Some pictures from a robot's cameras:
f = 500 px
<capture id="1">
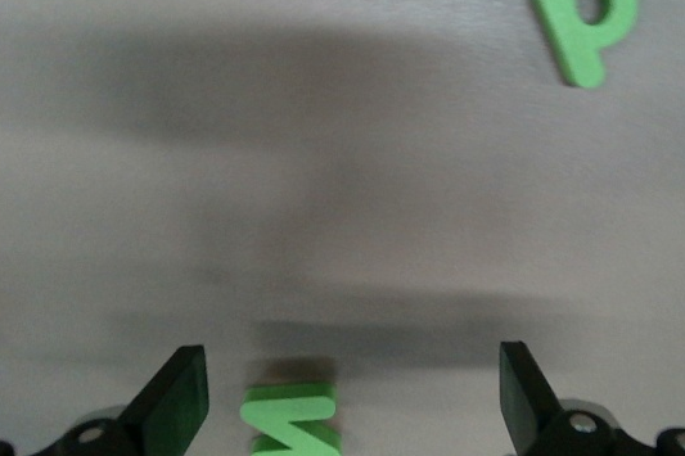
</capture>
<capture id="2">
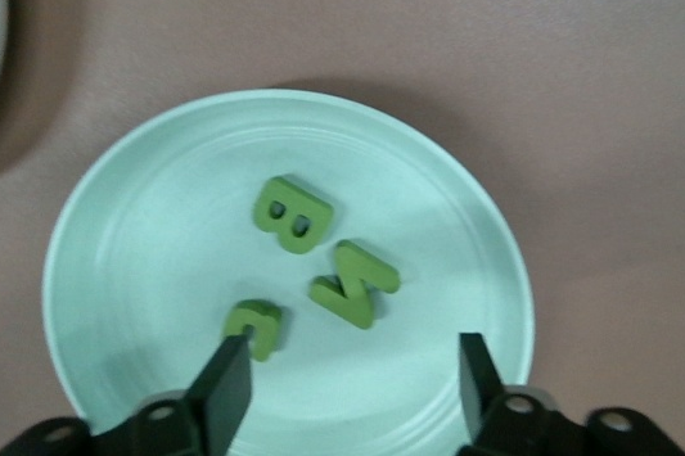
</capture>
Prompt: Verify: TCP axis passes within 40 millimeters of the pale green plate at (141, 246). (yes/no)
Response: No

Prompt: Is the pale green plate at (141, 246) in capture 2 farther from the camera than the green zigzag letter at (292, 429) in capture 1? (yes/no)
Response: Yes

